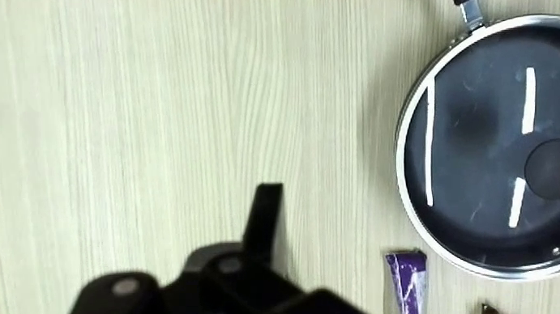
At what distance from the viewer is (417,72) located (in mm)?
617

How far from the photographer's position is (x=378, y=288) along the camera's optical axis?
0.678 meters

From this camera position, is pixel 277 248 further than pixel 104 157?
No

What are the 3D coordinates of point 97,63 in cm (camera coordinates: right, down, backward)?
(-18.1, -9.4, -61.0)

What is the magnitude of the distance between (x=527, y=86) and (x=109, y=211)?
0.466m

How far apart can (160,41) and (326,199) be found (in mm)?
240

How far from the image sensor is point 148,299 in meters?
0.108

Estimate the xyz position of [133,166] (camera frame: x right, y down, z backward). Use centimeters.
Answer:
(-15.2, 0.9, -63.7)

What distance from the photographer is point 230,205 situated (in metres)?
0.650

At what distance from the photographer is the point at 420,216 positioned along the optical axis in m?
0.648

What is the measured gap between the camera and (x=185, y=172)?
640 millimetres

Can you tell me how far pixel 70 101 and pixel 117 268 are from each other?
0.186 m

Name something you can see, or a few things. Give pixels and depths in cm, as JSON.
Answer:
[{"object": "black pan", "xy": [481, 112], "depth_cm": 62.5}, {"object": "purple wrapper", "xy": [409, 290], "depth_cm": 66.6}]

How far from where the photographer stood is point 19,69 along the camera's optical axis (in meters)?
0.610

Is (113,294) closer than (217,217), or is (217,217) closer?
(113,294)

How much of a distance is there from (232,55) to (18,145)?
23.5 cm

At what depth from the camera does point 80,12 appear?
0.598 meters
